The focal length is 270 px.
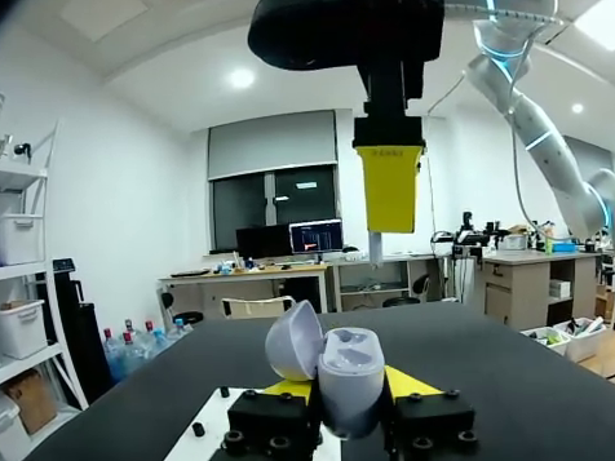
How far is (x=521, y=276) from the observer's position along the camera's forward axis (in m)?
1.29

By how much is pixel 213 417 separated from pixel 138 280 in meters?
2.44

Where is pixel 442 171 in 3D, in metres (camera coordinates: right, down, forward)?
(1.558, -0.747, 2.887)

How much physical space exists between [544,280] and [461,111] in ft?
7.56

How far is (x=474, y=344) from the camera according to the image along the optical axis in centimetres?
34.5

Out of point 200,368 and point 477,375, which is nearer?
point 477,375

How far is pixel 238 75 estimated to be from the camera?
2.16 meters

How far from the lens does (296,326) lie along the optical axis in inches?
4.01

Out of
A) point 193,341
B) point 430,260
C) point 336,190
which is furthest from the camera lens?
point 336,190

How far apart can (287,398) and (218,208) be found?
3.40 m

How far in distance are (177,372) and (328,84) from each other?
271.8cm

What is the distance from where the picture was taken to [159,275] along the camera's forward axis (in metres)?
2.48

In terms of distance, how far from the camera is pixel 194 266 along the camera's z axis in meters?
3.12

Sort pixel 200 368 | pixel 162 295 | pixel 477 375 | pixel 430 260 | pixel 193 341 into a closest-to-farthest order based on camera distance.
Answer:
pixel 477 375
pixel 200 368
pixel 193 341
pixel 162 295
pixel 430 260

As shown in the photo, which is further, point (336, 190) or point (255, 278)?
point (336, 190)

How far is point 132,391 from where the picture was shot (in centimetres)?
28.3

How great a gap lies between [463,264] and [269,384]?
2.27 m

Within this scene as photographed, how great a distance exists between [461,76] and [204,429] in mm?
2984

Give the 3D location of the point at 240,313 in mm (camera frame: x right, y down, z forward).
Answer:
(-391, 459, 1477)

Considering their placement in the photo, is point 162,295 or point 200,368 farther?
point 162,295

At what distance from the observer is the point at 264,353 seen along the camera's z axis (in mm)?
429

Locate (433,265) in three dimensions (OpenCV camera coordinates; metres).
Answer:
(1.220, 0.323, 2.430)

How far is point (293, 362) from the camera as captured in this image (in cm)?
9.3
